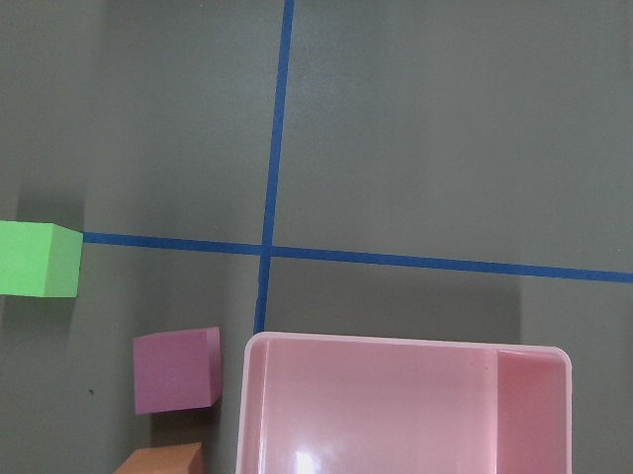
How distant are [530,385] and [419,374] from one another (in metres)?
0.096

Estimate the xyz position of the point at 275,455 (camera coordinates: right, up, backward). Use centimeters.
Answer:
(-3.8, -20.3, -41.9)

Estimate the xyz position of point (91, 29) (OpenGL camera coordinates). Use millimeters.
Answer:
(-226, 208, -457)

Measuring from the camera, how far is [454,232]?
45.3 centimetres

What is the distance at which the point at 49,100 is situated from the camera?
446 mm

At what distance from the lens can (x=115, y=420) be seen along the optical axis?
416 mm

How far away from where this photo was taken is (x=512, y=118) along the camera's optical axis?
47.0 centimetres

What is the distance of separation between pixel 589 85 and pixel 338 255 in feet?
1.056

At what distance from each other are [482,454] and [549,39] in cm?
42.9

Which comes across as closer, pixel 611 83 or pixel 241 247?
pixel 241 247

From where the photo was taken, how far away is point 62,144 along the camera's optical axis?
44.2 centimetres

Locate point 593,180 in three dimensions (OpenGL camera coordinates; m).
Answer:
(0.284, 0.057, -0.467)

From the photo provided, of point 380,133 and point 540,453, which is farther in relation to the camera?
point 380,133

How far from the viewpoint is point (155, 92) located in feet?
1.486

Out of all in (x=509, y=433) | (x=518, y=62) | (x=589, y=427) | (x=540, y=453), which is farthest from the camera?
(x=518, y=62)

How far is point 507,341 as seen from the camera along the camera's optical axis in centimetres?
44.4

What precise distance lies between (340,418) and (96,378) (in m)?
0.229

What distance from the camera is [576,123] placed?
0.473 meters

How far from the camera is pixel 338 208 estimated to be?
0.450m

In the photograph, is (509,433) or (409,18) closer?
(509,433)

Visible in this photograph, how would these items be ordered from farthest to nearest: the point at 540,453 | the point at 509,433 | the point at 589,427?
the point at 589,427
the point at 509,433
the point at 540,453

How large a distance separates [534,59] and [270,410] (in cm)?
44.5

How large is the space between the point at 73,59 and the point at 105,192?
0.139 meters
